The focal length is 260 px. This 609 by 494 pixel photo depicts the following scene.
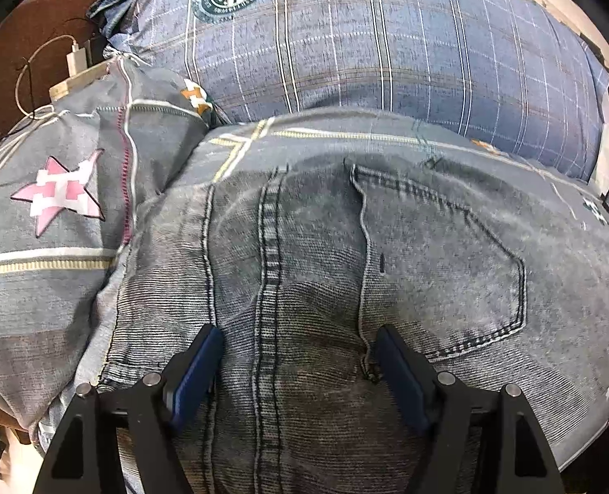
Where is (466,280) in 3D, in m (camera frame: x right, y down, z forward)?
(0.090, 0.017, 0.120)

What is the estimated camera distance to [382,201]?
13.8 cm

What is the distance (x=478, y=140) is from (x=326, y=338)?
0.471 meters

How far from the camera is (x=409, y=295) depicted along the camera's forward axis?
115 mm

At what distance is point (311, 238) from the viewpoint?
12.1 cm

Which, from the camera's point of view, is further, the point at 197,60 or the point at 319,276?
the point at 197,60

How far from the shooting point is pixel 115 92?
20.7 cm

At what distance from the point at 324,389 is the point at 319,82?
38.6 centimetres

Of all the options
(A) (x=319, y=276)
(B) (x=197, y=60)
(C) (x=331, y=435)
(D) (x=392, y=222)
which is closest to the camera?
(C) (x=331, y=435)

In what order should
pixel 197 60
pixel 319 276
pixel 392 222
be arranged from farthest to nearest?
pixel 197 60
pixel 392 222
pixel 319 276

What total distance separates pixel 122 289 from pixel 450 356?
0.181 metres

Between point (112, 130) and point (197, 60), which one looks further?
point (197, 60)

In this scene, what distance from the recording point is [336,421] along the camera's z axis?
81 mm

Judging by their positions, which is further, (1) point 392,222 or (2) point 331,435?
(1) point 392,222

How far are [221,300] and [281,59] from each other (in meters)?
0.363

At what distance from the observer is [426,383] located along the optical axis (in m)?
0.065

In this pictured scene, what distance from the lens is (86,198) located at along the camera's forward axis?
147 mm

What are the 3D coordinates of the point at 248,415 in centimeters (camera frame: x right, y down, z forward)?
(-2.2, 6.7, 8.3)

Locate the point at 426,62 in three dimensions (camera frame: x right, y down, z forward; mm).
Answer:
(197, -296, 292)

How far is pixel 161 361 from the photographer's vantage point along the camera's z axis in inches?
3.85

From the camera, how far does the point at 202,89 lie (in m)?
0.330

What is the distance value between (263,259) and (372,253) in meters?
0.054

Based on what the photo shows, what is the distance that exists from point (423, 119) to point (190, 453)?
0.483m
